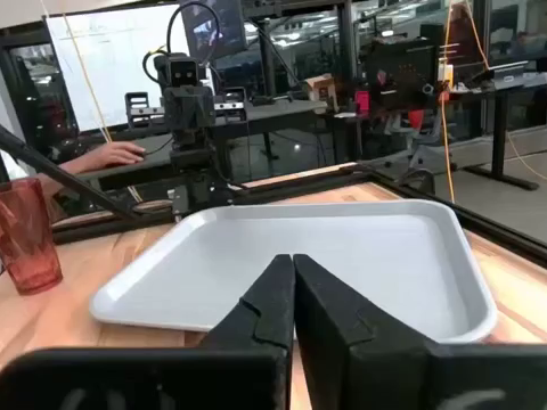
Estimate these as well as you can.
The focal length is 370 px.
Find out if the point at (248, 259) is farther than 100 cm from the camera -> No.
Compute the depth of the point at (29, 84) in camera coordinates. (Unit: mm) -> Approx. 2906 mm.
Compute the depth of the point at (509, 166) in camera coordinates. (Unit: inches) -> Approx. 131.6 in.
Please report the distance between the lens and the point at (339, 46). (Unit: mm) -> Approx. 3073 mm.
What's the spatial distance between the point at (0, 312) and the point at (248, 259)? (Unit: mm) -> Approx. 350 mm.
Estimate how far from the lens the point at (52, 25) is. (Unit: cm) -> Approx. 259.5 cm.
